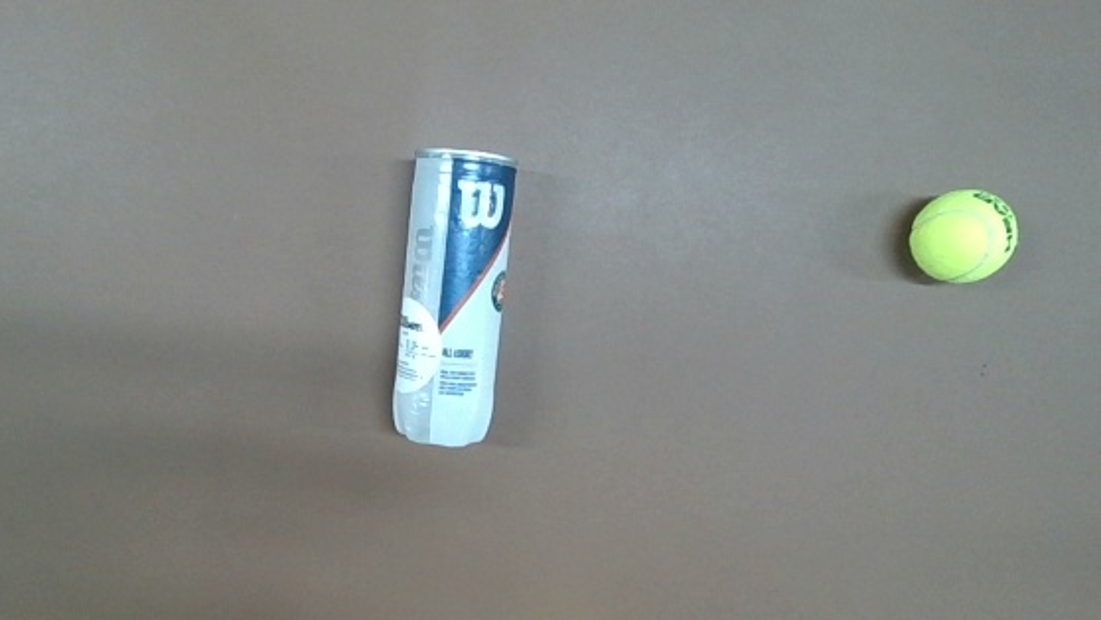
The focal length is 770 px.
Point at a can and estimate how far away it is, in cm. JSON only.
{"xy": [454, 299], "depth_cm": 53.4}
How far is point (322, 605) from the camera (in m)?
0.655
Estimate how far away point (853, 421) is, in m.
0.612
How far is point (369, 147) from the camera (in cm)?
58.7
